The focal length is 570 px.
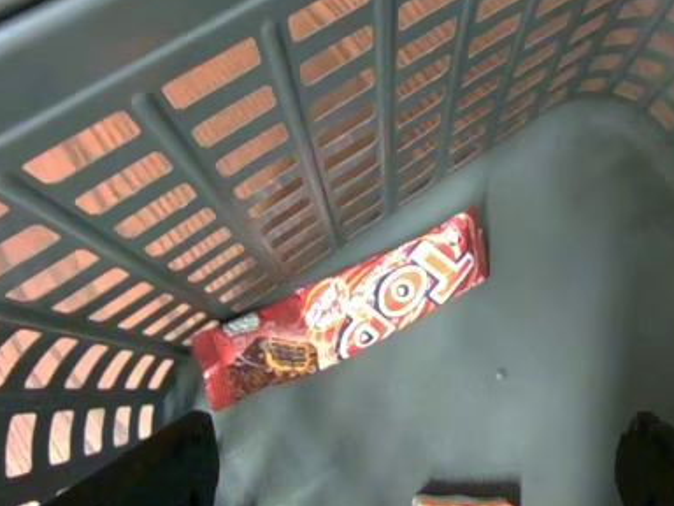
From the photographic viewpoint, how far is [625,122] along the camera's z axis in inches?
13.94

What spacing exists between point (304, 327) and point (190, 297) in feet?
0.258

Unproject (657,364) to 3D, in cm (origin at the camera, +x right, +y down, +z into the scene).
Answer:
(19.3, 6.8, 32.2)

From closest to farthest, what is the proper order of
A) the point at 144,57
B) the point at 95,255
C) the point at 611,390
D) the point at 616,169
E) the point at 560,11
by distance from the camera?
the point at 144,57 < the point at 95,255 < the point at 560,11 < the point at 611,390 < the point at 616,169

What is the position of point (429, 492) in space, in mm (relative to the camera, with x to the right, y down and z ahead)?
(52, 135, 318)

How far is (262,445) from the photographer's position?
0.330 m

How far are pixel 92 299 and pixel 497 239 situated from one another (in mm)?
228

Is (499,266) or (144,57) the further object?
(499,266)

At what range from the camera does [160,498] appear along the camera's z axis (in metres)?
0.082

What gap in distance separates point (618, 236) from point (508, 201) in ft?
0.243

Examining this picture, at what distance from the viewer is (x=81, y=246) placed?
7.20 inches

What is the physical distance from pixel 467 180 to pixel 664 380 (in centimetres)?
17.0

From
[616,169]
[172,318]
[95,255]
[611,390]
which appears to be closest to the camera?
[95,255]

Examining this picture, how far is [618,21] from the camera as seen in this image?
282mm

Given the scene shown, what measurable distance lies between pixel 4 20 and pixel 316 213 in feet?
0.579

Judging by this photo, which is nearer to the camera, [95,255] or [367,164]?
[95,255]

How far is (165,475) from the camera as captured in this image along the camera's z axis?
3.28 inches

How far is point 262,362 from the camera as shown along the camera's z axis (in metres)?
0.315

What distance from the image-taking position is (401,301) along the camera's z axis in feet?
1.050

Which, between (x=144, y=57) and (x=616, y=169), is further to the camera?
(x=616, y=169)

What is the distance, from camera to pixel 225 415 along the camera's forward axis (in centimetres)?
33.5

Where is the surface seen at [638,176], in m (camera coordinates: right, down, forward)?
(0.197, -0.050, 0.349)

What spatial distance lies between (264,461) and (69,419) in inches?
4.50
